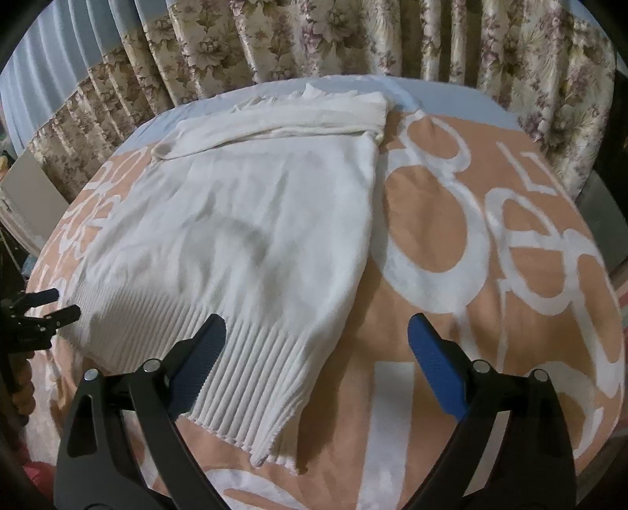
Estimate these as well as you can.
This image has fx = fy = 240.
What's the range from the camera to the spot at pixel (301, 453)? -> Depth: 108mm.
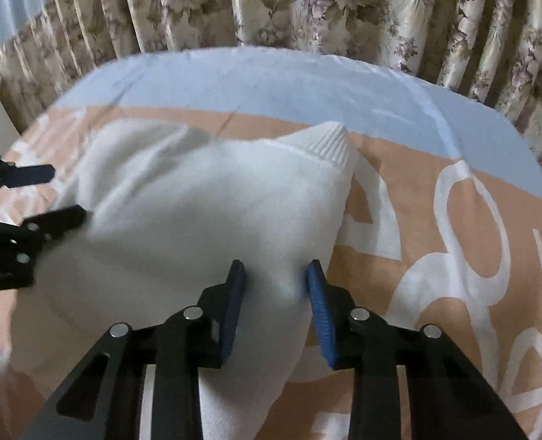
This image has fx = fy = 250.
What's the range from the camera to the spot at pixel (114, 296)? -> Depth: 113mm.
